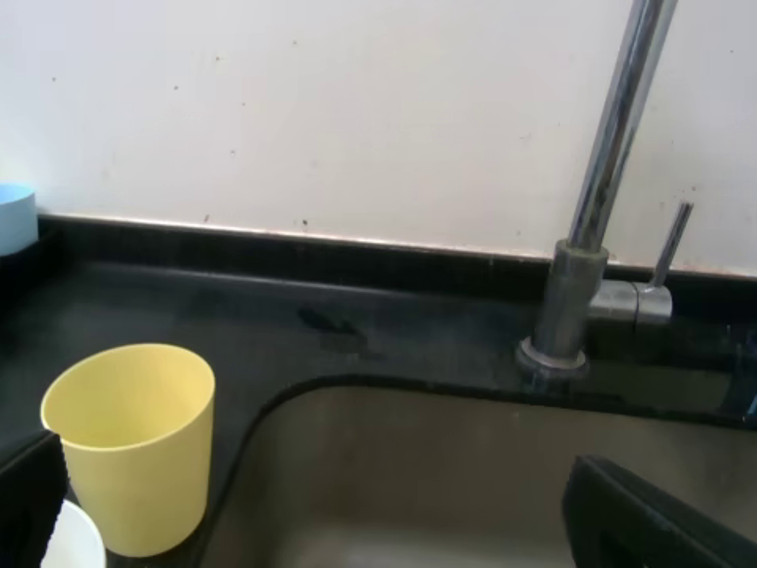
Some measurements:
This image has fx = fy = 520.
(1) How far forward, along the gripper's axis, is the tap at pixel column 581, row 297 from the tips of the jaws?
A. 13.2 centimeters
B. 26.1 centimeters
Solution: B.
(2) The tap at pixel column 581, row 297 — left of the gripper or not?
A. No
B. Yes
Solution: A.
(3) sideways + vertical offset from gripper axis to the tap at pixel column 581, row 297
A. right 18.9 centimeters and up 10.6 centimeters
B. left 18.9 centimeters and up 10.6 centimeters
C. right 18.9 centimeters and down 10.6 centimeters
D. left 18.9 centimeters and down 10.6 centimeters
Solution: C.
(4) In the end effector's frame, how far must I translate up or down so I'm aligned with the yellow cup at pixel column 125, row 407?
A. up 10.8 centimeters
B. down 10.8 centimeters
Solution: B.
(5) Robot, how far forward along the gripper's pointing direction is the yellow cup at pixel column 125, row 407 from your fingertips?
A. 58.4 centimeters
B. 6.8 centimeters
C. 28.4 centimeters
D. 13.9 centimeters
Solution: D.
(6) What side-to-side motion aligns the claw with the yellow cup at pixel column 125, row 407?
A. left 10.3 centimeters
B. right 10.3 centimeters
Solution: A.
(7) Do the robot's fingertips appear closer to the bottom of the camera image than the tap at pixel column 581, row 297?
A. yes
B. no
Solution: A.
